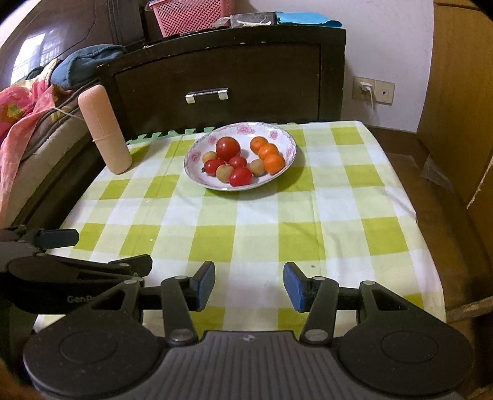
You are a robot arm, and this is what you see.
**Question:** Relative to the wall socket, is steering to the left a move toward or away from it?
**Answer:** away from

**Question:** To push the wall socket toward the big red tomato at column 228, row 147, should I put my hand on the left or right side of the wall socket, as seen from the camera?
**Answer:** right

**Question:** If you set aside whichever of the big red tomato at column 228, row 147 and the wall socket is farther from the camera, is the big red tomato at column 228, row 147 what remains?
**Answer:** yes

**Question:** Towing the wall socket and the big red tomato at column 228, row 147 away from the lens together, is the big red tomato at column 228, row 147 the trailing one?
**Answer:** yes

